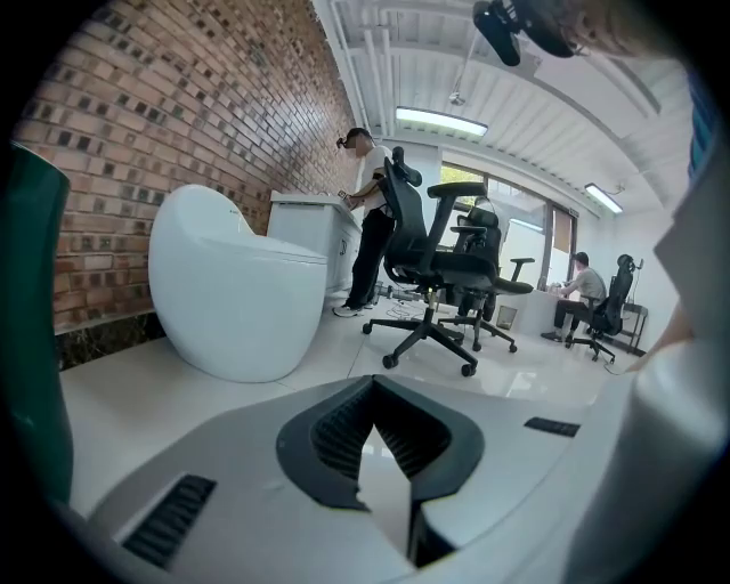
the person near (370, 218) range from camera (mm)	1220
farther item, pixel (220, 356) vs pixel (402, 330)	pixel (402, 330)
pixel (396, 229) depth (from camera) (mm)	825
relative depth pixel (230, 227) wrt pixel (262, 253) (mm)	201
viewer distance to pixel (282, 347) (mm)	465
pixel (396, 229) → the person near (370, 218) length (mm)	467
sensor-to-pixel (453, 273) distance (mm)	656
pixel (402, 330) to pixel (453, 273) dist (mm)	682
